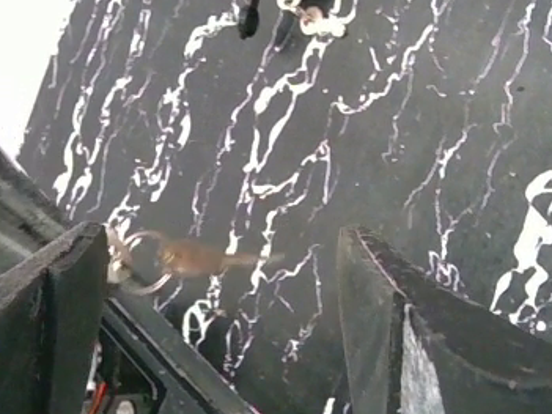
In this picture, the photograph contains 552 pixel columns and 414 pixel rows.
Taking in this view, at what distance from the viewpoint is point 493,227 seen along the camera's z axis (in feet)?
1.166

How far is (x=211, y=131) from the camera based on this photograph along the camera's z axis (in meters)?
0.523

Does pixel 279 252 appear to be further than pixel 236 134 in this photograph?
No

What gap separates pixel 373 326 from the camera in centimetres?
10.5

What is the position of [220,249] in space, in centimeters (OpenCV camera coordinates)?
(-4.0, 3.0, 49.7)

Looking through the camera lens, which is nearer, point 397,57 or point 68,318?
point 68,318

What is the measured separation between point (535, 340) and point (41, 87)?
0.734m

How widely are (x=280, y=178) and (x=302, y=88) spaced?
6.3 centimetres

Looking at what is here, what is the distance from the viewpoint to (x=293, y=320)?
440 millimetres

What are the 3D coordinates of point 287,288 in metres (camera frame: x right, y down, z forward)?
(0.007, 0.052, 0.448)

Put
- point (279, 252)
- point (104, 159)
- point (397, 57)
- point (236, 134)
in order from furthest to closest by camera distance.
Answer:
point (104, 159)
point (236, 134)
point (279, 252)
point (397, 57)

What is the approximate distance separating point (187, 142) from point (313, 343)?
20.1 centimetres

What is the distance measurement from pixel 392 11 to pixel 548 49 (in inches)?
4.16

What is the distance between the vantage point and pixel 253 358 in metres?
0.461

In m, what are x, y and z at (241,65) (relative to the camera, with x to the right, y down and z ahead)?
(-0.027, -0.107, 0.510)

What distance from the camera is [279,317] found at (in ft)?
1.474

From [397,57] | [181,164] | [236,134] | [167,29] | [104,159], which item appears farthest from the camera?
[104,159]

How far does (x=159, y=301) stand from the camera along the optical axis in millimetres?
540

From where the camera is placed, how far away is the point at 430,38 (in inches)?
15.63

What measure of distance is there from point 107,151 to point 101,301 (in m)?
0.502

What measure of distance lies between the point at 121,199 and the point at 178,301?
0.404ft

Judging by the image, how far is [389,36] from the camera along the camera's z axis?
418 mm

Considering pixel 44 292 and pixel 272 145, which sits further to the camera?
pixel 272 145
